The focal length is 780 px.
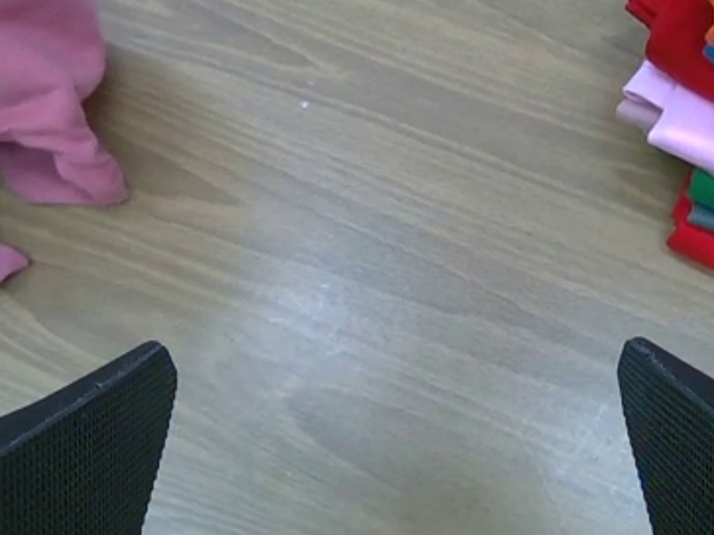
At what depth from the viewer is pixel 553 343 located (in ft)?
1.00

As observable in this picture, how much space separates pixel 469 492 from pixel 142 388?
0.625ft

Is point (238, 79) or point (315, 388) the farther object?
point (238, 79)

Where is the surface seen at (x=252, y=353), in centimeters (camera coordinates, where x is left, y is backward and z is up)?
(4.2, -32.5, -3.5)

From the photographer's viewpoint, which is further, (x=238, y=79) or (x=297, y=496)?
(x=238, y=79)

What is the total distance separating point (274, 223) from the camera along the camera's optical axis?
339 mm

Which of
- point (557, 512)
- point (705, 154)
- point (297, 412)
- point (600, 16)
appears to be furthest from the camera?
point (600, 16)

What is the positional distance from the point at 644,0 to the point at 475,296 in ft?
0.43

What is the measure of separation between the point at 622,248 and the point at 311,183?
135 millimetres

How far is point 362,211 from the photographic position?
0.33m

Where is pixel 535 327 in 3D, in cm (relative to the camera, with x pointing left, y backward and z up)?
(-7.3, -30.8, -2.4)

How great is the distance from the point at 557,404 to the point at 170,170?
0.20 meters

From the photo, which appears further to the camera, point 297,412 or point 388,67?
point 388,67

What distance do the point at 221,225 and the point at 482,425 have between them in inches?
5.55

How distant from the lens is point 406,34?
1.155ft

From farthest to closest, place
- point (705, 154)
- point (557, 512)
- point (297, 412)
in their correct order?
point (297, 412) → point (557, 512) → point (705, 154)

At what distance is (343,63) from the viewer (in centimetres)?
35.3

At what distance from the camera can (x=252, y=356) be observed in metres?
0.33

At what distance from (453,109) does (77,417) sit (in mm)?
257

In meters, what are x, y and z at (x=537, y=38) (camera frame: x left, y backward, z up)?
(-0.082, -0.341, 0.103)

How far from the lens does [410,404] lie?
12.17 inches

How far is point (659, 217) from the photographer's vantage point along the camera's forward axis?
1.019 ft

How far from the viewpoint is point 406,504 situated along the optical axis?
0.30 m
